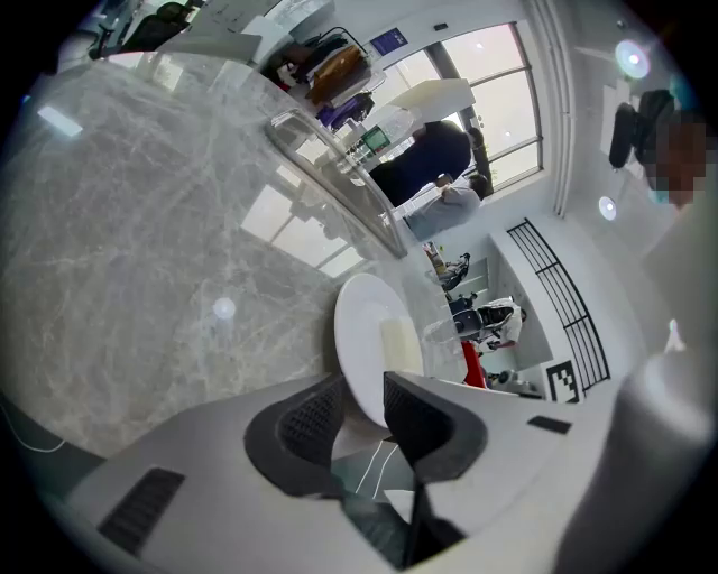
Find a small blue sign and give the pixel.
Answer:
(387, 44)

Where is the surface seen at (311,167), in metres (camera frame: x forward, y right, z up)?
(0.197, -0.068, 0.164)

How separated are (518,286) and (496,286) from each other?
206.9 cm

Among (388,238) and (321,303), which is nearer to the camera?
(321,303)

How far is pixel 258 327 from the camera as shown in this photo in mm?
80

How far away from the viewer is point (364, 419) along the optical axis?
10.7cm

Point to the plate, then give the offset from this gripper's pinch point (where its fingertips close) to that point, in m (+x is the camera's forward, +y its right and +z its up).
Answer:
(361,338), offset (0.036, -0.008, 0.008)

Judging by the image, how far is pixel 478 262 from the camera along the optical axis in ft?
16.070

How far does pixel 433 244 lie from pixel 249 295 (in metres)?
4.286

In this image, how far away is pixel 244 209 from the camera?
0.320 ft

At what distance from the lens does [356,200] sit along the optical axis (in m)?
0.287

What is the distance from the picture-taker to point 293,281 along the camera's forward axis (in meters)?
0.112

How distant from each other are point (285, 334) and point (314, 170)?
217mm

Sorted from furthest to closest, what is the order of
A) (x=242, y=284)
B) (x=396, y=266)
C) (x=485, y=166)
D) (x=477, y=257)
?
(x=477, y=257), (x=485, y=166), (x=396, y=266), (x=242, y=284)

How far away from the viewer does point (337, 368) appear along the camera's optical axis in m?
0.111

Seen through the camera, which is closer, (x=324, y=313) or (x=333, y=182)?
(x=324, y=313)

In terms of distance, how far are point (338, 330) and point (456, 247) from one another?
512.8 centimetres

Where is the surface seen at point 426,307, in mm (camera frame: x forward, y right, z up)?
(395, 159, -50)

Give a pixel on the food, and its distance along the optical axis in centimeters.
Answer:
[398, 342], 17.2 centimeters

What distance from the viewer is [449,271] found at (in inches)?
168.74
